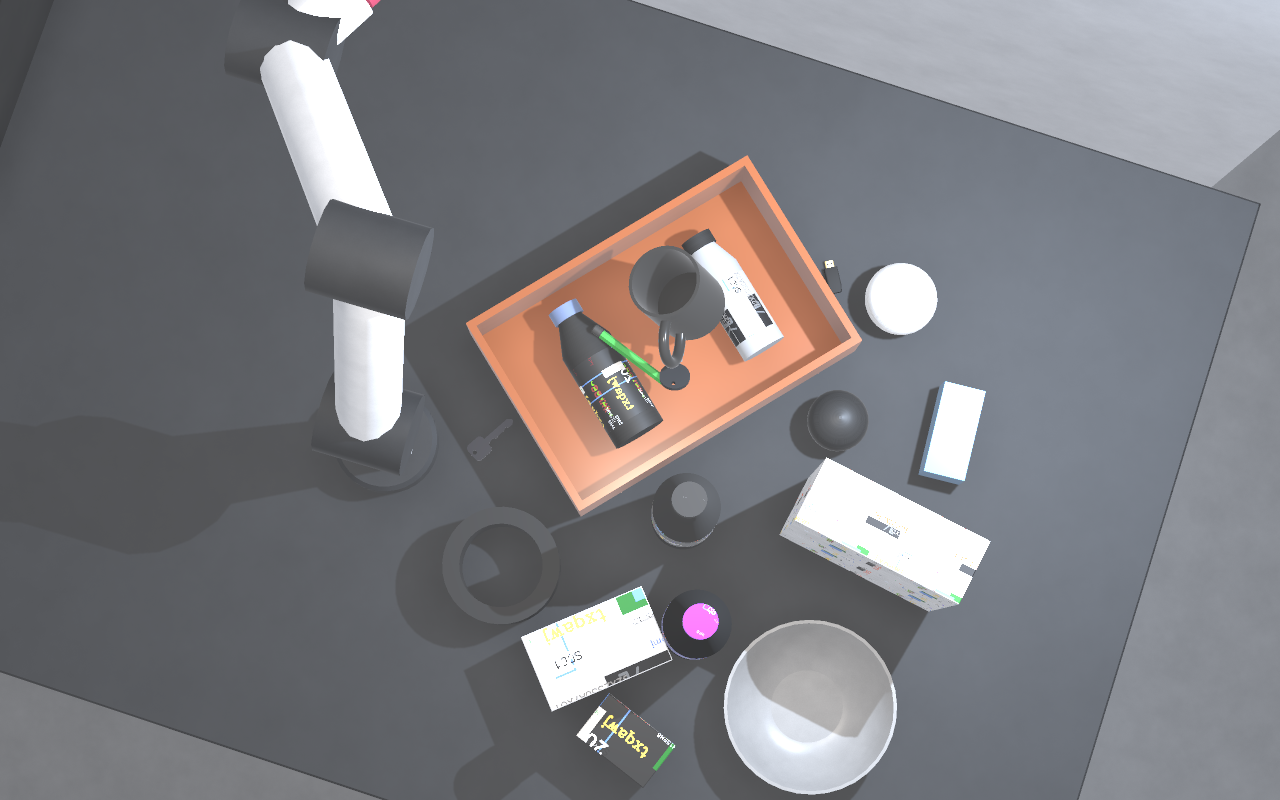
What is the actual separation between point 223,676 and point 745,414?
53.9cm

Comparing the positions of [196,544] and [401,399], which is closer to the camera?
[401,399]

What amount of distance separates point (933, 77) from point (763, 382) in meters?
0.504

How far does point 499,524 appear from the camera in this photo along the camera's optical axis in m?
2.315

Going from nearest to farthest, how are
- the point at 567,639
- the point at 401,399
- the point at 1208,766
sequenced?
the point at 401,399 → the point at 567,639 → the point at 1208,766

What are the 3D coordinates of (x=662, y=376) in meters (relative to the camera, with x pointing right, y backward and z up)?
(0.021, -2.305, 0.021)

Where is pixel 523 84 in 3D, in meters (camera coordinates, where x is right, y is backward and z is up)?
(-0.110, -2.399, 0.299)

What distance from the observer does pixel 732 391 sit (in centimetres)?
236.5

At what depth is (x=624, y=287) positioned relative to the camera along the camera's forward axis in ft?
7.792

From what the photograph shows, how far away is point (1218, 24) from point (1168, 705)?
1175 mm

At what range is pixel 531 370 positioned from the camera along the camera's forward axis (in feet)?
7.761

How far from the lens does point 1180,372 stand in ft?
7.784

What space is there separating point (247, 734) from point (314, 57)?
2.207ft

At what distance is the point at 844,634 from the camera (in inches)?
90.65

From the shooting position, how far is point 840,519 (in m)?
2.139

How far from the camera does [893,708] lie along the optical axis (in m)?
2.290

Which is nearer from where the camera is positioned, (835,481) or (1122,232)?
(835,481)
